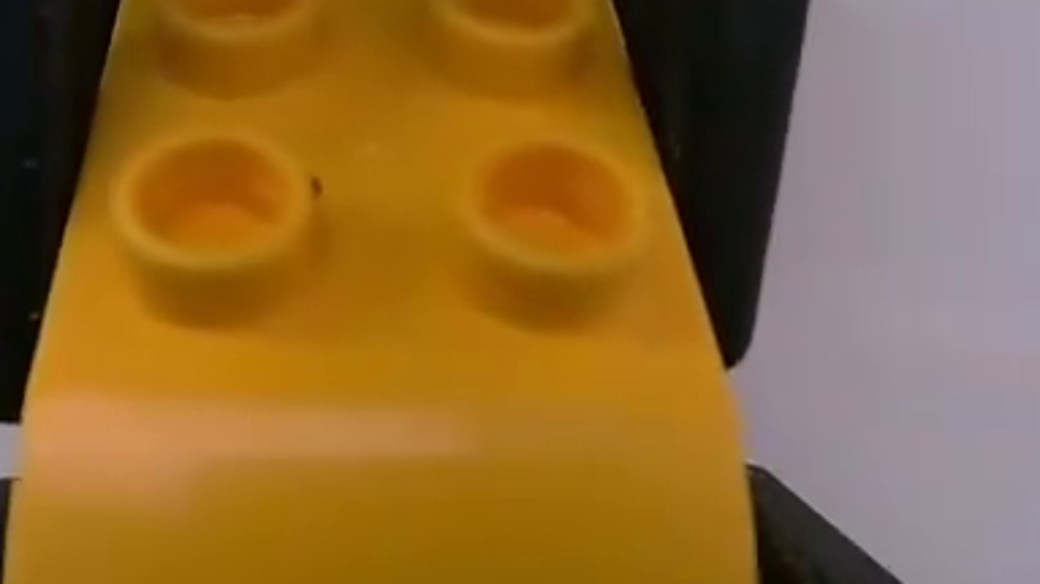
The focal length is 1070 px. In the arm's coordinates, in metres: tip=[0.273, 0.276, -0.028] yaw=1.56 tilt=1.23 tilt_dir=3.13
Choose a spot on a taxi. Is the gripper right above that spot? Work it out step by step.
Taxi: at (381, 324)
Spot straight below the gripper: (377, 536)
Error right in the image ≈ 0.001 m
Error up in the image ≈ -0.011 m (measured parallel to the ground, though from here the point appears above the landing spot)
Image right, in the arm's axes = (cos(yaw), sin(yaw)) = (cos(1.56), sin(1.56)) = (0.011, 1.000)
Image up, in the arm's axes = (-sin(yaw), cos(yaw)) = (-1.000, 0.011)
Move = error right × image right + error up × image up = 0.001 × (0.011, 1.000) + (-0.011) × (-1.000, 0.011) = (0.011, 0.001) m
New position = tip + move = (0.273, 0.276) + (0.011, 0.001) = (0.284, 0.277) m
Length of the move = √(0.011² + 0.001²) = 0.011 m
Lined up (within 0.02 m)? 0.011 < 0.02, so yes
